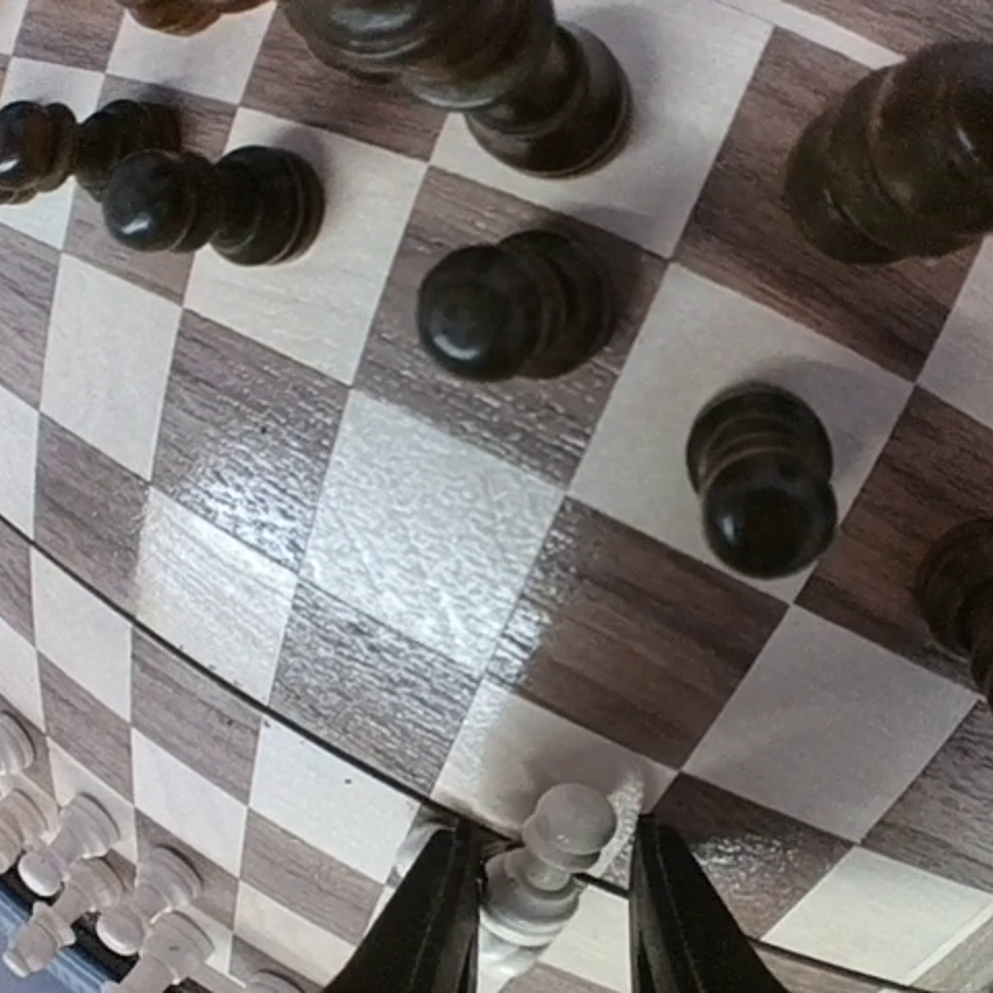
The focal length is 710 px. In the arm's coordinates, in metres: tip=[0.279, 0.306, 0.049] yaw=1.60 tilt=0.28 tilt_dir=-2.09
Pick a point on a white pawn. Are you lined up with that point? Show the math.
White pawn: at (168, 884)
Going straight down, the gripper lands at: (554, 858)
Gap right in the image ≈ -0.092 m
Gap up in the image ≈ -0.046 m
Image right, in the arm's axes = (cos(yaw), sin(yaw)) = (cos(1.60), sin(1.60)) = (-0.029, 1.000)
Image up, in the arm's axes = (-sin(yaw), cos(yaw)) = (-1.000, -0.029)
Move = gap right × image right + gap up × image up = -0.092 × (-0.029, 1.000) + (-0.046) × (-1.000, -0.029) = (0.049, -0.091) m
Goal = tip + move = (0.279, 0.306) + (0.049, -0.091) = (0.328, 0.215) m
Length of the move = √(0.049² + (-0.091)²) = 0.103 m
Lined up (within 0.02 m)? 0.103 ≥ 0.02, so no
